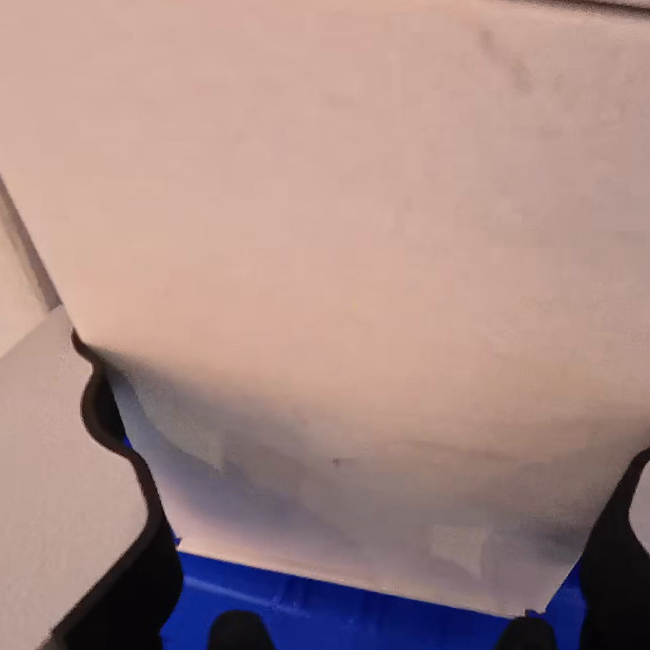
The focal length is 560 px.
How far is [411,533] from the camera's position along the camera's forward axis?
0.127 meters

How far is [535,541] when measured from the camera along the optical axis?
117mm

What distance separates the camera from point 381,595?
6.90 inches

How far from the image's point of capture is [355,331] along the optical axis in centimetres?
8.7

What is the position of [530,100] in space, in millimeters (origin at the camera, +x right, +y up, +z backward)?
(22, 23, -56)

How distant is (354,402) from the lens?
99 mm

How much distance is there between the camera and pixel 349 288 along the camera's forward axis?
0.081m

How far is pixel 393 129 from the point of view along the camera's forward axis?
63mm

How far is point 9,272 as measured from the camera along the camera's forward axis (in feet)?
0.418

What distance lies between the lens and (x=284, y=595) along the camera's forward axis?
0.560 feet
